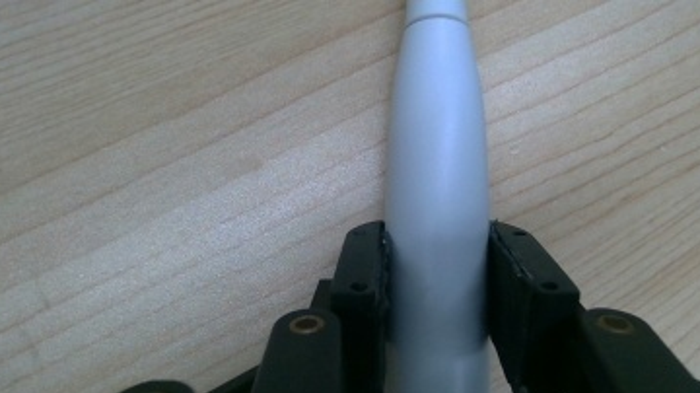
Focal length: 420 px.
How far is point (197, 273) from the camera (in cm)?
10.8
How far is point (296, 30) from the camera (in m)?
0.112
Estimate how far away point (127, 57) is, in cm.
10.8
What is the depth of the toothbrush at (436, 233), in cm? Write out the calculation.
True span ≈ 2.0 cm
Edge pixels: (389, 233), (487, 233)
Apparent span = 487 − 389 = 98 px
Distance from the camera = focal length × true span / apparent span = 420 × 2.0 / 98 = 8.6 cm
